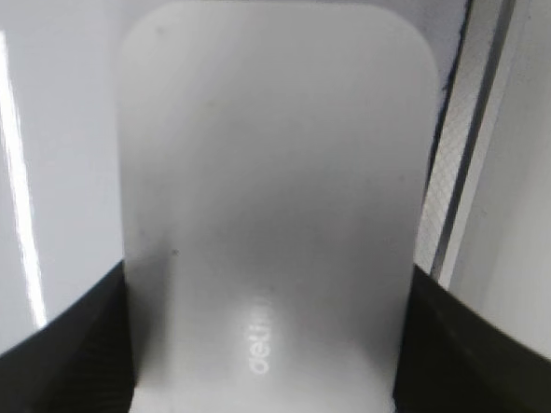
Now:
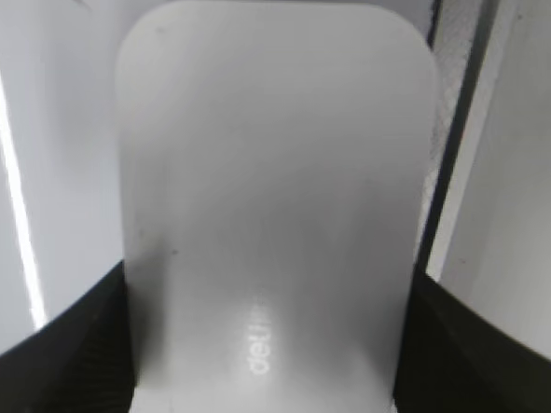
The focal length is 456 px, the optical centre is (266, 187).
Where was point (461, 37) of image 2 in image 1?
[485, 33]
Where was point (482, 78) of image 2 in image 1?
[501, 63]
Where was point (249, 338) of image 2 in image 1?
moved
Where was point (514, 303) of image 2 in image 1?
[523, 253]
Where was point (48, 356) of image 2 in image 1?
on the gripper
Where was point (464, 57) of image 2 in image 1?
[487, 47]
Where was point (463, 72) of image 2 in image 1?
[487, 59]
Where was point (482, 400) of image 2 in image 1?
on the gripper
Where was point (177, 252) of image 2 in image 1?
moved
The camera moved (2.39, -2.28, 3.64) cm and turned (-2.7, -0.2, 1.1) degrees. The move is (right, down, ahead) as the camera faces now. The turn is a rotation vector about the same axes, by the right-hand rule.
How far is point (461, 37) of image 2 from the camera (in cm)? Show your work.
Match in image 1: (485, 33)
Lens distortion: small
With the camera's turn undone = (485, 33) rotated by (2.7, 0.2, -1.1) degrees = (488, 4)
Disparity in y = 4 - 37 = -33 px
Pixels from centre = 4 - 187 = -183 px
Depth = (focal length * move down - pixels from centre * move ahead) / disparity = (456 * (-2.28) - (-183) * 3.64) / (-33) = (-1039.68 - (-666.12)) / (-33) = -373.56 / (-33) = 11.3 cm
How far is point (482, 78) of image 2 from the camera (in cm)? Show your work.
Match in image 1: (501, 63)
Lens distortion: small
With the camera's turn undone = (501, 63) rotated by (2.7, 0.2, -1.1) degrees = (504, 35)
Disparity in y = 35 - 78 = -43 px
Pixels from centre = 35 - 187 = -152 px
Depth = (focal length * move down - pixels from centre * move ahead) / disparity = (456 * (-2.28) - (-152) * 3.64) / (-43) = (-1039.68 - (-553.28)) / (-43) = -486.4 / (-43) = 11.3 cm
